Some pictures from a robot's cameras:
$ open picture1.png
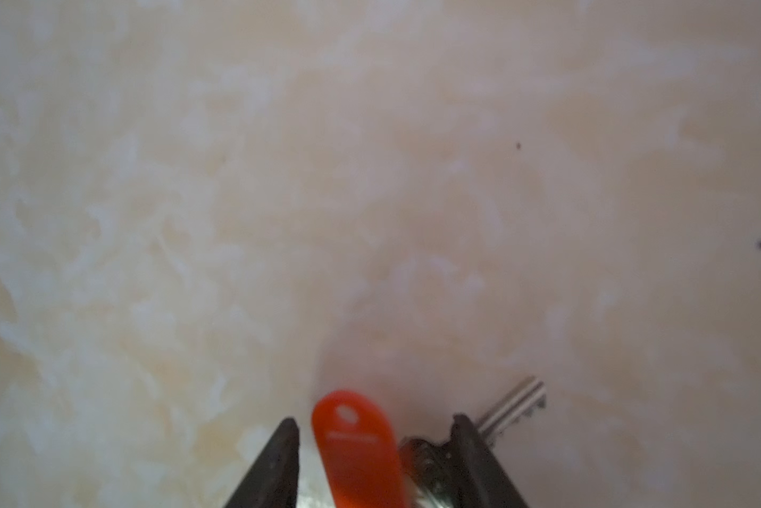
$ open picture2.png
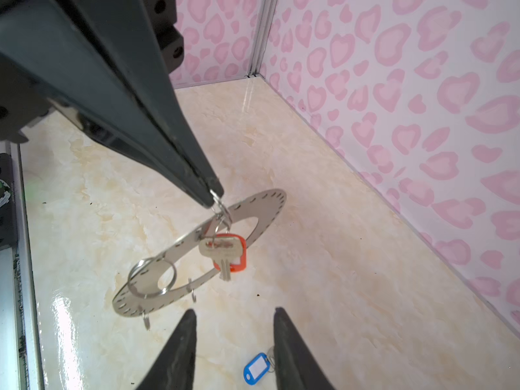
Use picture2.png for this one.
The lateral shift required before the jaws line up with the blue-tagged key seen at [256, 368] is 33 millimetres to the right.
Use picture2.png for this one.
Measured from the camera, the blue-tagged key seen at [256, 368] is 308 millimetres away.
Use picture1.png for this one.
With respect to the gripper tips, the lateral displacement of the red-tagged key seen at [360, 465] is 2 millimetres to the left.
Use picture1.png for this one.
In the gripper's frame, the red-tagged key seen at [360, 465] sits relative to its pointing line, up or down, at 7 millimetres down.
